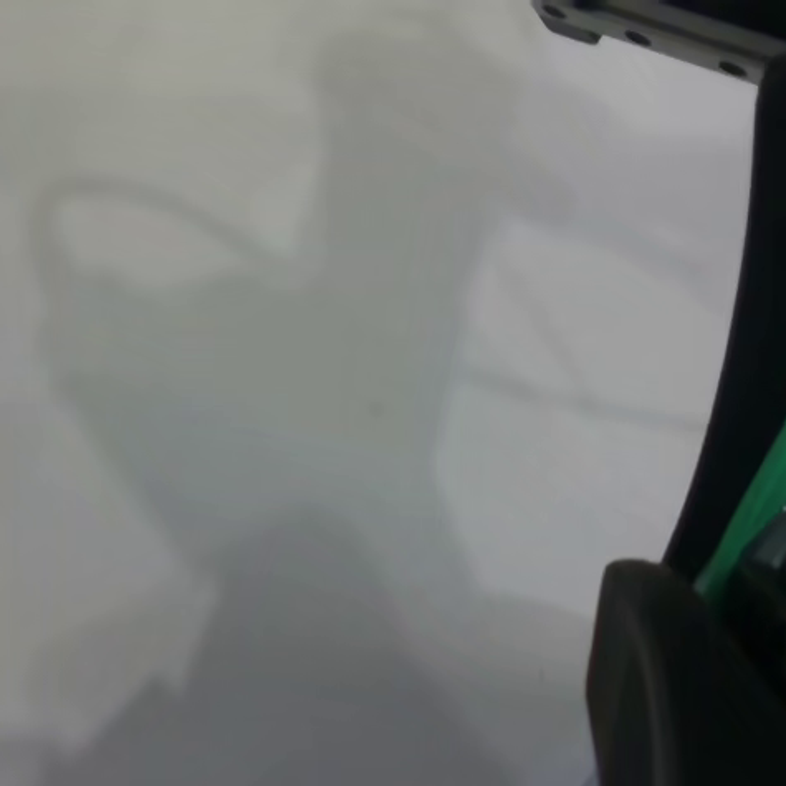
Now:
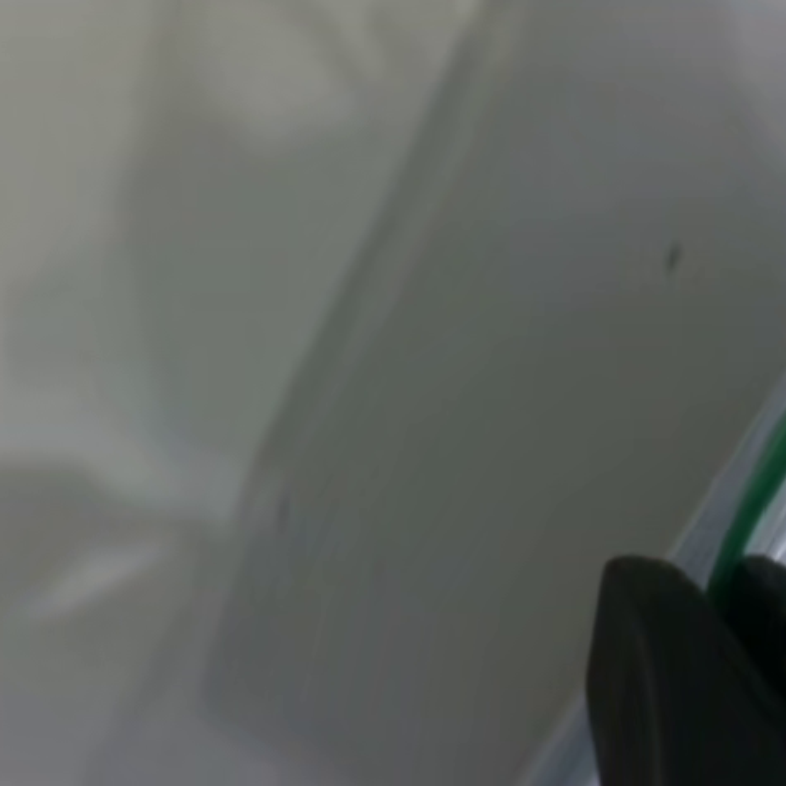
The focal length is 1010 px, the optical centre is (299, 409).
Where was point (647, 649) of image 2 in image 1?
on the gripper
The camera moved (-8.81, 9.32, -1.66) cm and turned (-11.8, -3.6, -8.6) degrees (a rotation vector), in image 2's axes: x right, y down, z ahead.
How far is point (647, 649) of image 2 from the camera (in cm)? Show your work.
Same point in image 1: it moves with the camera, so can't triangulate
Depth by eye ≈ 10.6 cm
